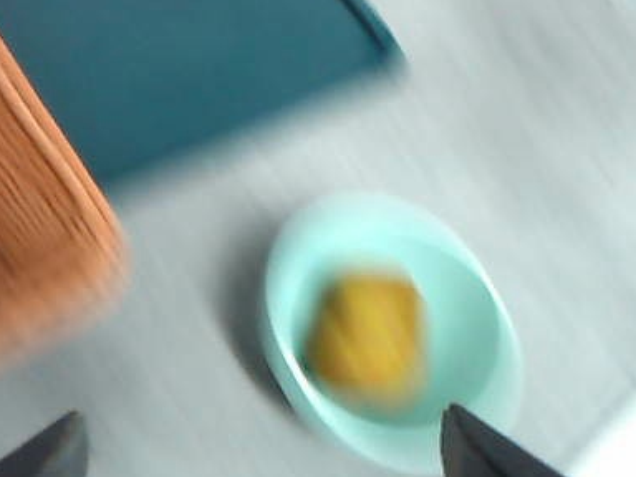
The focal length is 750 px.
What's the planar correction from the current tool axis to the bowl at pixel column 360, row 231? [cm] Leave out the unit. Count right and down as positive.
4.8, 5.8
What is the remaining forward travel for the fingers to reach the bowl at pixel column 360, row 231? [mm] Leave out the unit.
268
